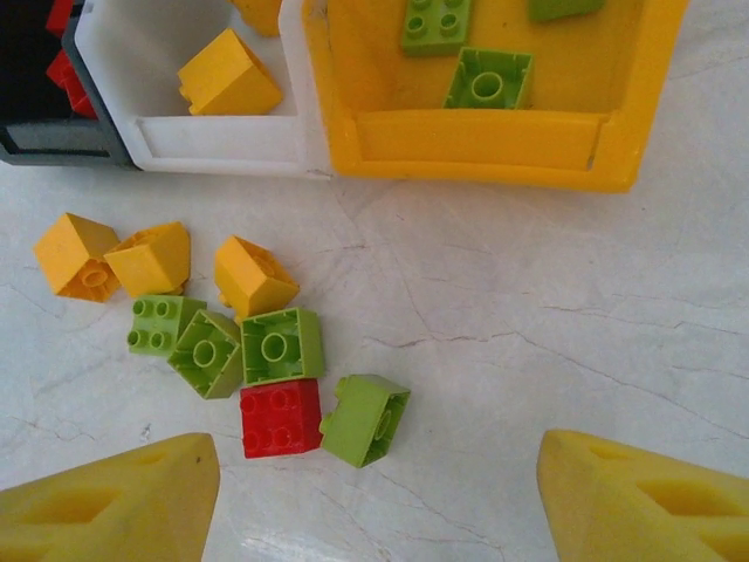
With the gripper at the image centre, which of its sides is less likely to bump the orange-yellow container at (578, 137), right or left?
Left
After mirroring the image top-to-bottom, is the white bin at (134, 43) on the left or right side?
Left
Should a centred tool travel away from or towards the left side of the frame to grab the orange-yellow container at (578, 137)?
Away from
If x were measured leftward from the right edge, which of the white bin at (134, 43) and the image centre would have the higher x, the centre or the object?
The object
Seen from the wrist camera, should the robot steer its gripper left or right to retreat from the red lego at (282, 416)?
Right
